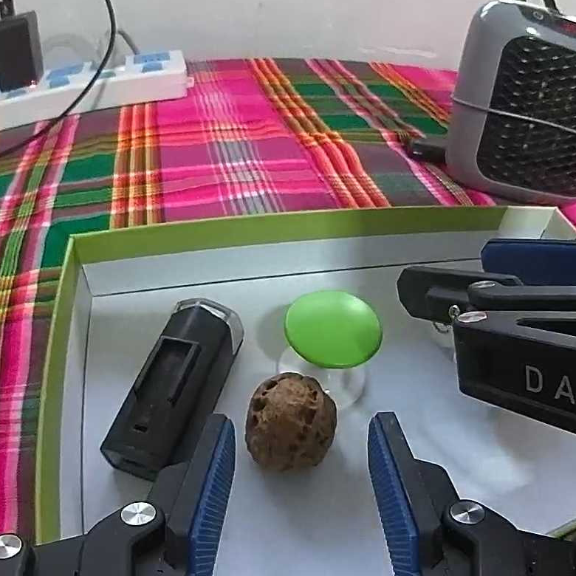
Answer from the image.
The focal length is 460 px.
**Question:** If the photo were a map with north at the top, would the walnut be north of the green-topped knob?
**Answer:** no

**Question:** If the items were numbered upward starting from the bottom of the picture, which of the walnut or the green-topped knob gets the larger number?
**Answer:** the green-topped knob

